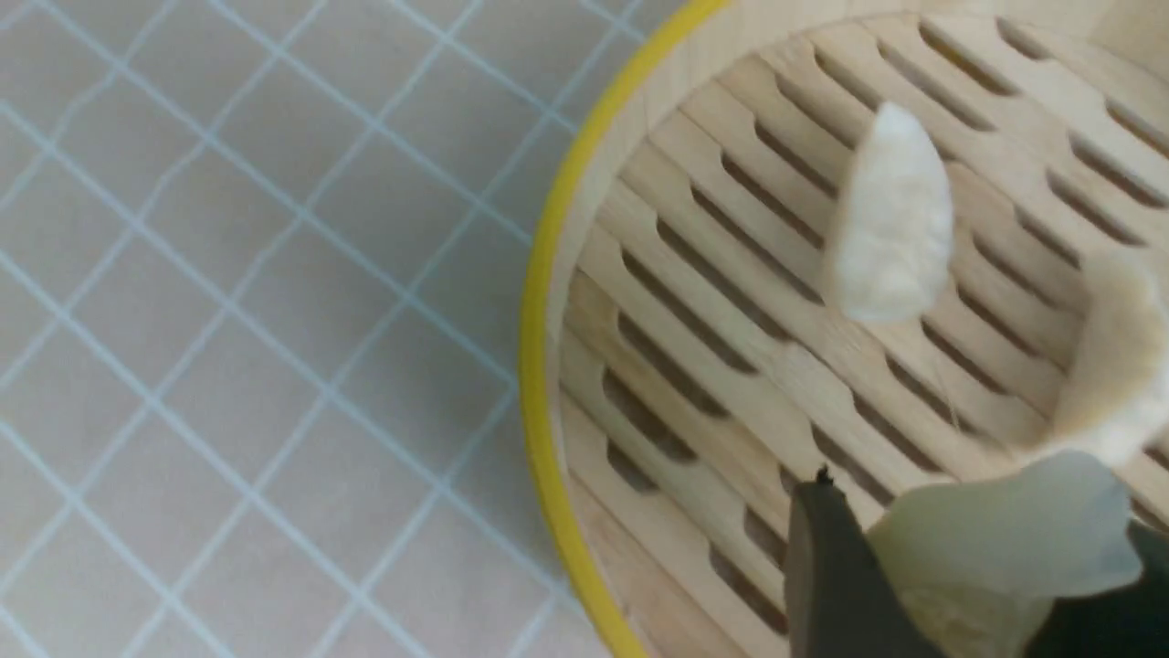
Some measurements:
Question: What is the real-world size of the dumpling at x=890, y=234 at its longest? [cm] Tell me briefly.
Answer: Measured end to end, the dumpling at x=890, y=234 is approximately 6 centimetres.

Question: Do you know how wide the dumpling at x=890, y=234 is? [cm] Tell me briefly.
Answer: Measured across, the dumpling at x=890, y=234 comes to 3 centimetres.

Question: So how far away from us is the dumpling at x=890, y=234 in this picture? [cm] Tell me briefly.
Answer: The dumpling at x=890, y=234 appears at a camera distance of 22 centimetres.

